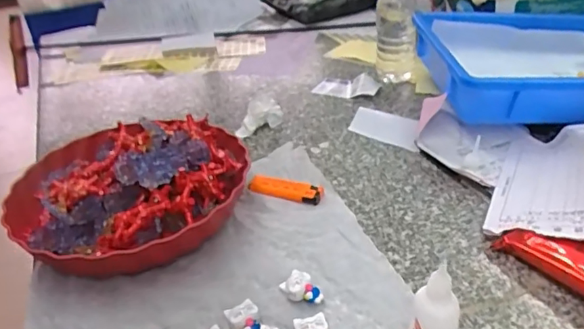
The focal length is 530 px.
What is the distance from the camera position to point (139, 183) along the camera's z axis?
0.52 m

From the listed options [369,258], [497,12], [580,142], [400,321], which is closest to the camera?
[400,321]

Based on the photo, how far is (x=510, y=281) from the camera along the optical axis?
1.498 feet

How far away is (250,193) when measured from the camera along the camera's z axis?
1.906ft

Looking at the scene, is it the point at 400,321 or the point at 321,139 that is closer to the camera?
the point at 400,321

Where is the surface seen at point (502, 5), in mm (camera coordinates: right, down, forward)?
(308, -234, 768)

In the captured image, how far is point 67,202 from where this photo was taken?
0.49m

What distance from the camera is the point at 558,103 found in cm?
58.6

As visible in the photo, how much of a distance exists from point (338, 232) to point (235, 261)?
0.337ft

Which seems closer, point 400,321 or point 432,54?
point 400,321

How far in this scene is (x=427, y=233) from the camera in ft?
1.68

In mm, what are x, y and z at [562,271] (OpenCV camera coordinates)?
(219, 86, 435)

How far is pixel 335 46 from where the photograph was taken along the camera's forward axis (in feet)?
3.21

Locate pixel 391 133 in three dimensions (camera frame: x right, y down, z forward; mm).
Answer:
(125, -40, 664)

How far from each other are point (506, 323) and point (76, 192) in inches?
15.36

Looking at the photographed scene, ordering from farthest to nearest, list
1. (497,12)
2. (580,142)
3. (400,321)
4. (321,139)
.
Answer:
1. (497,12)
2. (321,139)
3. (580,142)
4. (400,321)

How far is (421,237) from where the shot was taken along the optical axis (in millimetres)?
510

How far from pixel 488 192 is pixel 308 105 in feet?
0.98

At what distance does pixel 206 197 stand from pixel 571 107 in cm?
41.5

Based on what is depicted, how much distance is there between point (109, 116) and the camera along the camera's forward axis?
77.5cm

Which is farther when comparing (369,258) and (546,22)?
(546,22)

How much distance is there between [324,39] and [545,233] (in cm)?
62.4

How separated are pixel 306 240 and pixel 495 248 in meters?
0.17
